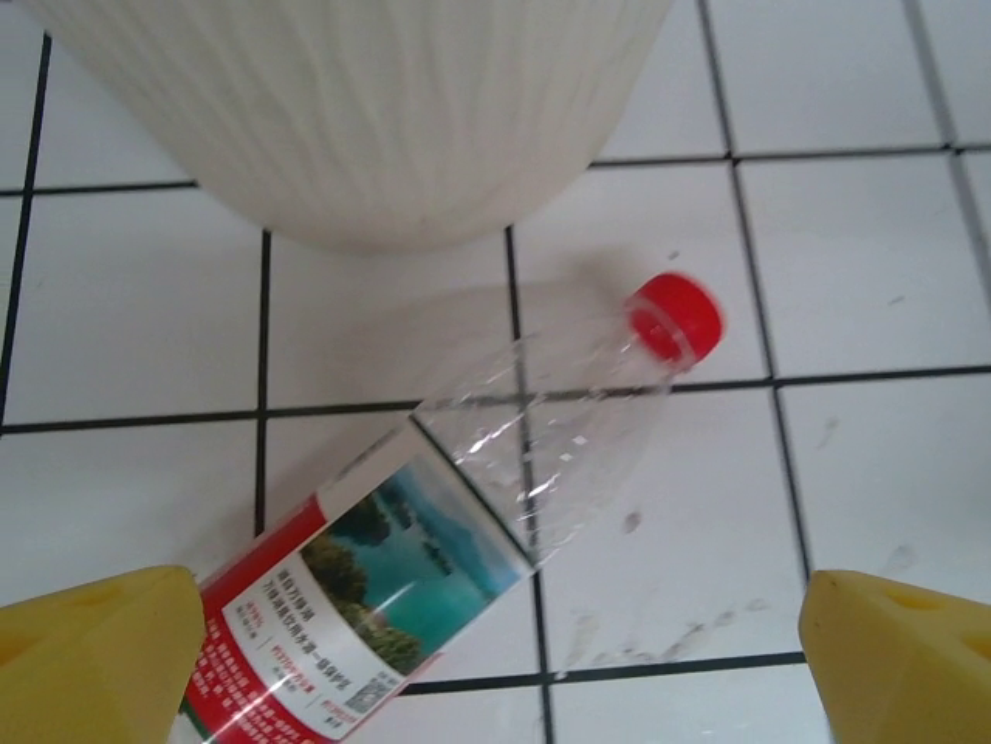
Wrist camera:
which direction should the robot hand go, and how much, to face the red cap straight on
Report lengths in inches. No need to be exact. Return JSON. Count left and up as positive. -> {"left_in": -2, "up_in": 0}
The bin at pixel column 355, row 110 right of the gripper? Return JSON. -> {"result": false}
